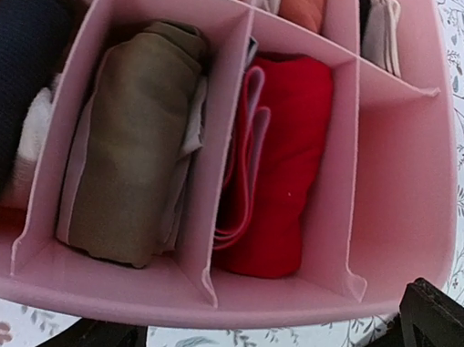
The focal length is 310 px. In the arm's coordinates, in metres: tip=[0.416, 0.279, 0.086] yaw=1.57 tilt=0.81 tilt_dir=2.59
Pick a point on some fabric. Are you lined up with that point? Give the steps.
Fabric: at (13, 61)
Where the gripper would land if lowered vertically: (205, 264)
Error right in the image ~ -0.096 m
Error up in the image ~ 0.081 m
Image right, in the arm's axes = (cos(yaw), sin(yaw)) = (cos(1.57), sin(1.57)) = (0.001, 1.000)
Image up, in the arm's axes = (-sin(yaw), cos(yaw)) = (-1.000, 0.001)
Move = error right * image right + error up * image up = -0.096 * (0.001, 1.000) + 0.081 * (-1.000, 0.001) = (-0.081, -0.096) m
Target = tip + move = (0.416, 0.279) + (-0.081, -0.096) = (0.335, 0.183) m
Distance to move = sqrt((-0.081)**2 + (-0.096)**2) = 0.126 m
Lined up (within 0.02 m)? 0.126 >= 0.02, so no
